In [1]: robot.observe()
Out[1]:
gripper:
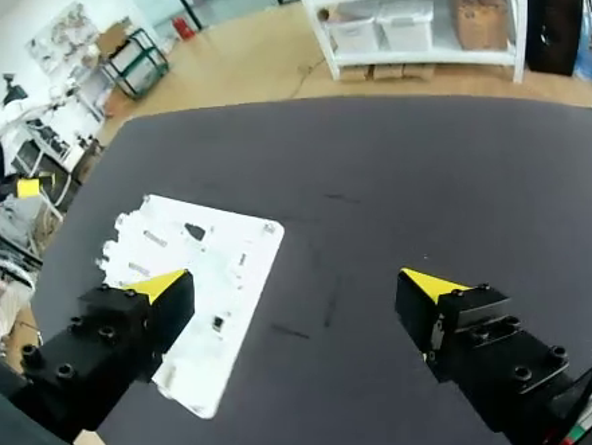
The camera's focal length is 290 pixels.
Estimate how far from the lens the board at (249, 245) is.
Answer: about 12.4 in
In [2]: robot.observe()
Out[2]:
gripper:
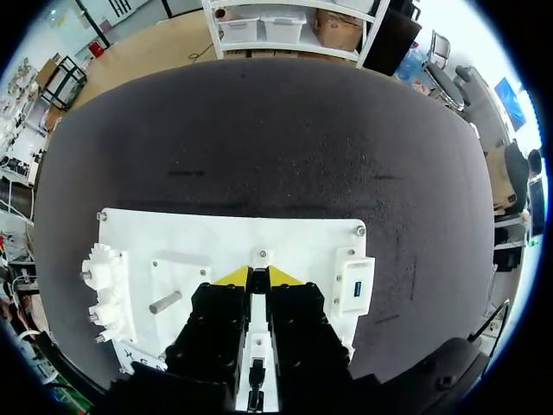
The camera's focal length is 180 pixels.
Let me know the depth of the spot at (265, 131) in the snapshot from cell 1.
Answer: about 17.5 in
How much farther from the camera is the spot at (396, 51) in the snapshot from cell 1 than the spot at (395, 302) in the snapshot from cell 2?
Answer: 42.0 in
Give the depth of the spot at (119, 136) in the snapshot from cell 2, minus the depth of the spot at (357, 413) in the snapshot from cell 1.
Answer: -1.4 in
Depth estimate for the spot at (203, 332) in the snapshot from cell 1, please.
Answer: about 12.2 in
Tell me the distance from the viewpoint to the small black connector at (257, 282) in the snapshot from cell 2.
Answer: about 4.0 in
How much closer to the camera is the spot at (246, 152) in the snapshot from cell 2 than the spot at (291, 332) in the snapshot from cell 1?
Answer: 4.3 in
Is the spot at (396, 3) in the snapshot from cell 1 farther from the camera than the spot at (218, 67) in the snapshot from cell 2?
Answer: yes
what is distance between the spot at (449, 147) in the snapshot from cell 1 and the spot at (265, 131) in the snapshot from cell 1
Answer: about 11.2 in
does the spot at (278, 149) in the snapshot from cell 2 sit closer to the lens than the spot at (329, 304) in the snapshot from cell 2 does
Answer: no
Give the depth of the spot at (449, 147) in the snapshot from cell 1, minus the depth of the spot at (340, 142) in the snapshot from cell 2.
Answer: 4.9 in
